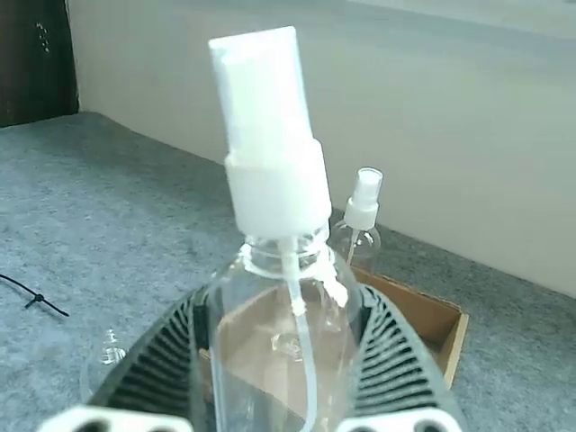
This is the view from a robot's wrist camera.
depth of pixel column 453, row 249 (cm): 48.2
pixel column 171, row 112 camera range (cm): 62.0
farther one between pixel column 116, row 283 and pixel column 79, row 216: pixel column 79, row 216
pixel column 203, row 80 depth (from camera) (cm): 56.9
